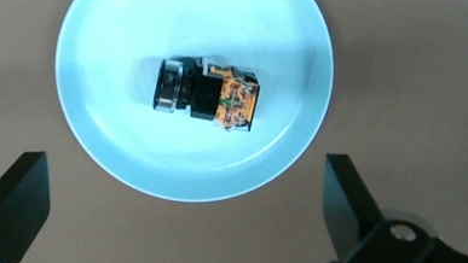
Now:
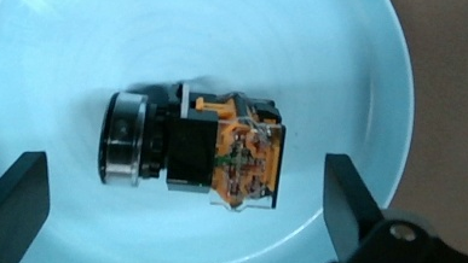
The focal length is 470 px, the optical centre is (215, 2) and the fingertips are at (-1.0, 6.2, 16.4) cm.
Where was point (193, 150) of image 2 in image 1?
[207, 95]
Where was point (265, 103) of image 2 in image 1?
[249, 73]
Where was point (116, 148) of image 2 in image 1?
[165, 89]
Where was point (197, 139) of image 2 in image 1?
[210, 89]
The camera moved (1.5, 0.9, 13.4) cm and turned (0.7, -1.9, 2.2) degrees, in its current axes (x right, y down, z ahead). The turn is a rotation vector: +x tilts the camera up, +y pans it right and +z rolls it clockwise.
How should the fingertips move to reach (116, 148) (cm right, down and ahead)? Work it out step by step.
In image 1: (165, 89)
Lens distortion: small
Without the rotation = (165, 89) rotated by (-0.7, 1.9, -2.2) degrees = (184, 96)
Shift in x = 184 - 116 = 68 px
Pixels from centre = 184 - 215 = -31 px
Depth = (focal length * move right - pixels from centre * move ahead) / shift = (470 * 1.5 - (-31) * 13.4) / 68 = (705 - (-415.4)) / 68 = 1120.4 / 68 = 16.5 cm
Right of the camera = (x - centre x) * depth / focal length = (116 - 215) * 16.5 / 470 = -3.5 cm
Down from the camera = (y - centre y) * depth / focal length = (148 - 2) * 16.5 / 470 = 5.1 cm
From the fingertips = (right, down, depth) - fingertips = (-3.5, 5.1, 16.5) - (-1.0, 6.2, 16.4) = (-2.5, -1.1, 0.1) cm
Between the fingers? maybe
